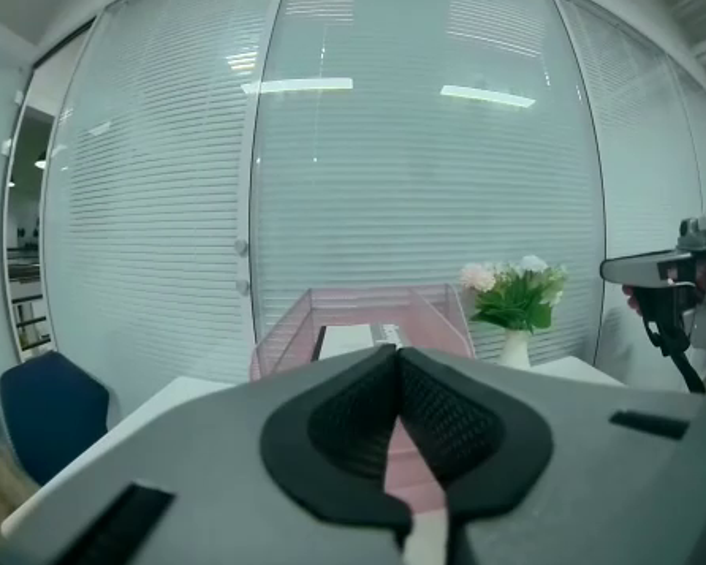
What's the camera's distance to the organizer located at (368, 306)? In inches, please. Roughly 21.7 inches.
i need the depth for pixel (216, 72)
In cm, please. I'd estimate 52.5 centimetres.
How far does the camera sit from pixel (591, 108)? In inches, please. Roughly 17.4 inches.
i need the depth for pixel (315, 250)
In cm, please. About 58.3 centimetres.
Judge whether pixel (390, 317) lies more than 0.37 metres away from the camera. yes
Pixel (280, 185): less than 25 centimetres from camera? no
